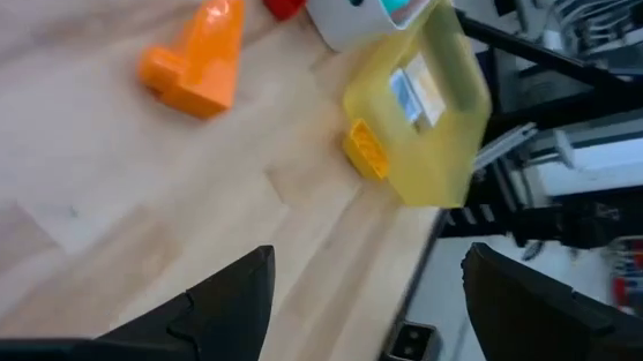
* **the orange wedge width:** 2.2 in.
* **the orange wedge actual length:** 3.1 in.
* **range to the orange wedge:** 9.8 in.
